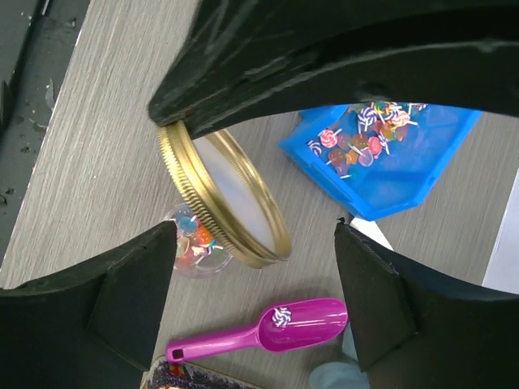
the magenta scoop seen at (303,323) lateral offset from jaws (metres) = right 0.059
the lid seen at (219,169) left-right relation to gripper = left
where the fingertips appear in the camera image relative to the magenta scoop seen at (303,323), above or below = above
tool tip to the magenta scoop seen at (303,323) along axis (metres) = 0.056
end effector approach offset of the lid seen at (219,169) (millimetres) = 28
